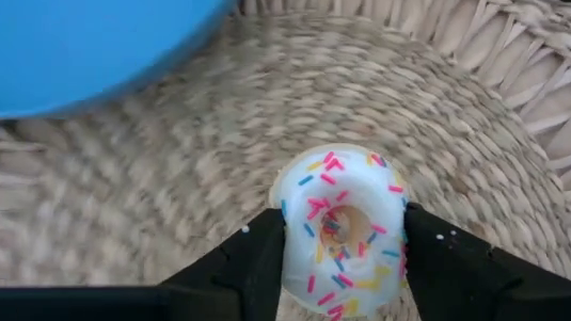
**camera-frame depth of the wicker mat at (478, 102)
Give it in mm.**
Roughly 146 millimetres from the viewpoint.

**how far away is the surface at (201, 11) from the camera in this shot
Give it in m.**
0.151 metres from the camera.

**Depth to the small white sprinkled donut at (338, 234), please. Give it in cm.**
It's about 9.5 centimetres away.

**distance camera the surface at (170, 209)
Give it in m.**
Around 0.158 metres.

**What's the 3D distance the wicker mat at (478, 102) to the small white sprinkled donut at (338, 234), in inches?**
Approximately 3.9 inches.

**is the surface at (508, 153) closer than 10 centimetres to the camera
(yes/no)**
No.

